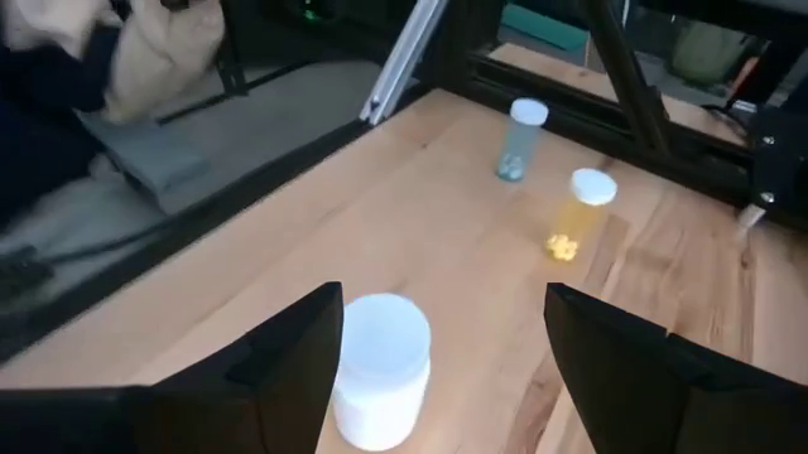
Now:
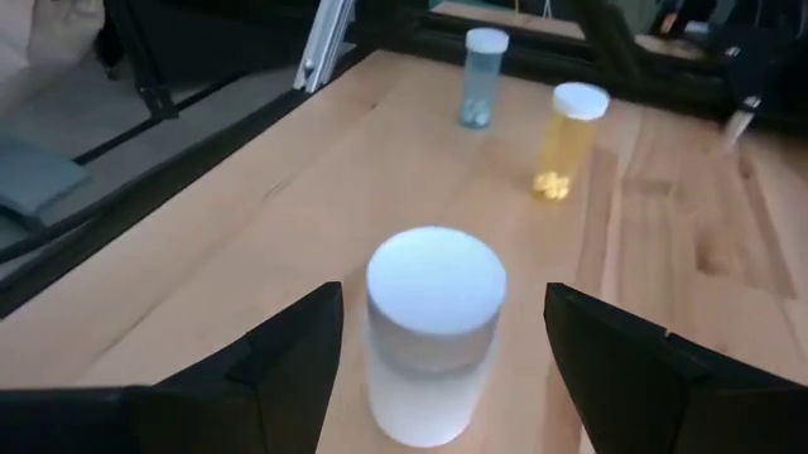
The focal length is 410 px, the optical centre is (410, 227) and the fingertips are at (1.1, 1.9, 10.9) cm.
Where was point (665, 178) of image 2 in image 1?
[668, 255]
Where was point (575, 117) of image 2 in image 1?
[584, 201]
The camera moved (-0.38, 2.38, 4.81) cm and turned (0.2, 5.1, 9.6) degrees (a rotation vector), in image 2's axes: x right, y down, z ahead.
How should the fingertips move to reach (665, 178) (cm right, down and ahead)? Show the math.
Match in image 1: (668, 255)
Lens distortion: small
Without the rotation = (668, 255) rotated by (-0.2, -5.1, -9.6) degrees = (621, 217)
Shift in x = 621 - 665 = -44 px
Pixels from centre = 621 - 410 = 211 px
Depth = (focal length * move right - pixels from centre * move ahead) / shift = (410 * (-0.38) - 211 * 4.81) / (-44) = (-155.8 - 1014.91) / (-44) = -1170.71 / (-44) = 26.6 cm
Right of the camera: about 16.7 cm
Down from the camera: about -3.2 cm
From the fingertips = (right, down, depth) - fingertips = (16.7, -3.2, 26.6) - (1.1, 1.9, 10.9) = (15.6, -5.1, 15.7) cm
Between the fingers? no
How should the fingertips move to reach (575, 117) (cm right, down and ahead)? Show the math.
Match in image 1: (584, 201)
Lens distortion: small
Without the rotation = (584, 201) rotated by (-0.2, -5.1, -9.6) degrees = (536, 179)
Shift in y = 179 - 117 = 62 px
Pixels from centre = 179 - 227 = -48 px
Depth = (focal length * move down - pixels from centre * move ahead) / shift = (410 * 2.38 - (-48) * 4.81) / 62 = (975.8 - (-230.88)) / 62 = 1206.68 / 62 = 19.5 cm
Right of the camera = (x - centre x) * depth / focal length = (575 - 410) * 19.5 / 410 = 7.8 cm
Down from the camera = (y - centre y) * depth / focal length = (117 - 227) * 19.5 / 410 = -5.2 cm
From the fingertips = (right, down, depth) - fingertips = (7.8, -5.2, 19.5) - (1.1, 1.9, 10.9) = (6.7, -7.1, 8.6) cm
Between the fingers? no
